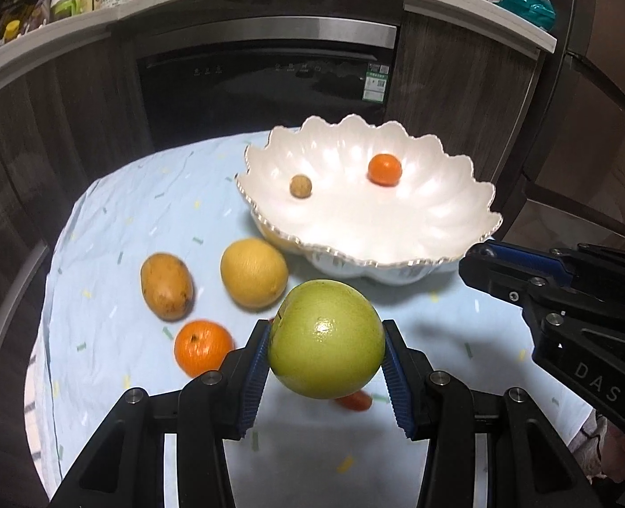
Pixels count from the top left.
Input: I want to know how far the yellow citrus at <253, 272> is from the camera. Answer in centimetres.
Output: 20.5
Input: I want to know how far the bowl at <470, 203> is from the camera. Answer in centimetres.
Output: 28.2
Input: I want to know how far the blue cloth at <119, 231> is from the camera. Answer in centimetres.
Output: 28.2
Input: I want to know how far the built-in appliance at <262, 84> is from the camera. Answer in centimetres.
Output: 49.7
